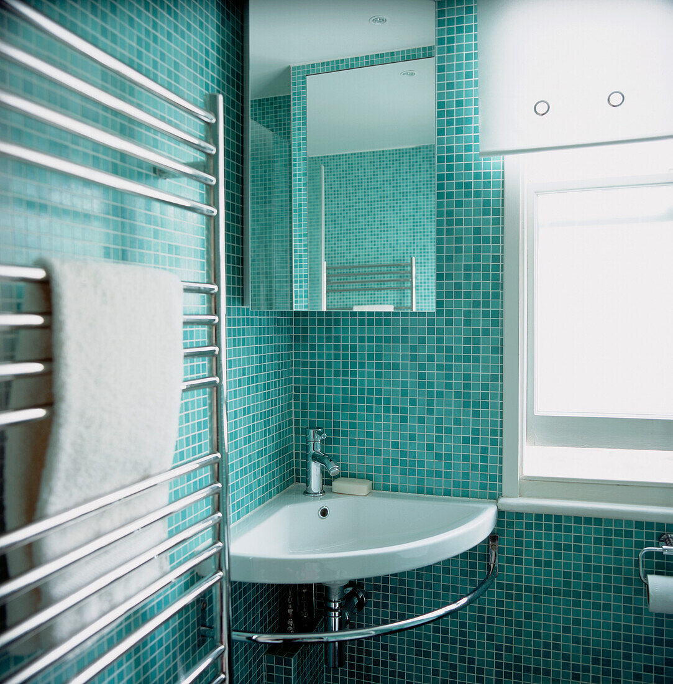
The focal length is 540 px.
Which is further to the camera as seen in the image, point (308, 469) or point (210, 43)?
point (308, 469)

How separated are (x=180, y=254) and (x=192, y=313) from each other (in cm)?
13

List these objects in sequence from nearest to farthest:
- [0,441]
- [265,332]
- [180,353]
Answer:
[0,441] < [180,353] < [265,332]

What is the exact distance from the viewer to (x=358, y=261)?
148cm

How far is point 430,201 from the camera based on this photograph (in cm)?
146

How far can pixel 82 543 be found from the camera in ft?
2.41

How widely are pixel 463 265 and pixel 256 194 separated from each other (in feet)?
1.98

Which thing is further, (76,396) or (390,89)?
(390,89)

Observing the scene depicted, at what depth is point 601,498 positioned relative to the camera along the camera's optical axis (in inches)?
58.5

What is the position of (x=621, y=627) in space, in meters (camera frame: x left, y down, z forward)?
(-0.77, 0.77, 1.46)

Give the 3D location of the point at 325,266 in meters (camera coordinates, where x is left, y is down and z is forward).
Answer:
(0.03, -0.21, 1.49)

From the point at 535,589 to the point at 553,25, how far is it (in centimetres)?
148

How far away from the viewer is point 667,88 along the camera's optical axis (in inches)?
50.9

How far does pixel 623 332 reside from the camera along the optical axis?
1.54 meters

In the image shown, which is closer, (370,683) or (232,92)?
(232,92)

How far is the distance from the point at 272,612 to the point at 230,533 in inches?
17.2

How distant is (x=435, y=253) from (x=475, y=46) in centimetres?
58

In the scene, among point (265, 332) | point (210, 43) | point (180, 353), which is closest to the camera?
point (180, 353)

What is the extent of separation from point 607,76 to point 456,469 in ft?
3.57

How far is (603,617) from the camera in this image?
4.82 feet

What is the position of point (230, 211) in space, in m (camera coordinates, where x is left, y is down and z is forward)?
(0.27, -0.33, 1.37)

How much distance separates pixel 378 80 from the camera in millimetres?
1454

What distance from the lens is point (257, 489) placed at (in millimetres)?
1483
